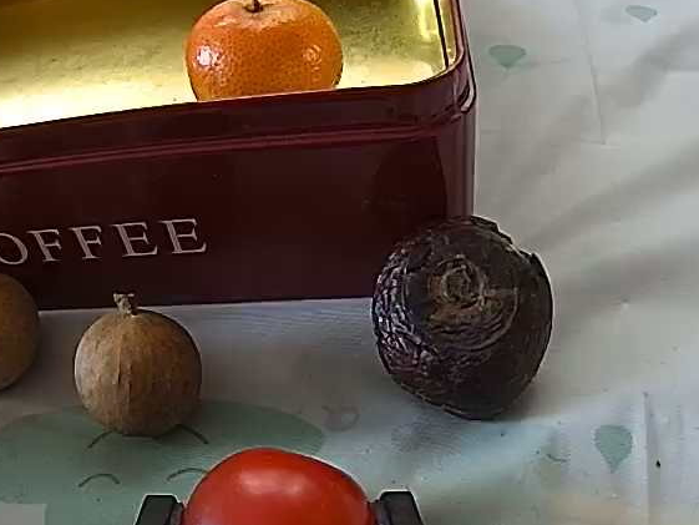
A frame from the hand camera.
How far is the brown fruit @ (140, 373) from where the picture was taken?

The camera is 13.6cm from the brown fruit @ (140, 373).

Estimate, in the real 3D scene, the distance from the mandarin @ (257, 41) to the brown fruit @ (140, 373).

Estimated: 9.7cm.

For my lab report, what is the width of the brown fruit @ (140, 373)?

About 2.5cm.

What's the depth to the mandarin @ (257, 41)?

18.6cm or so.

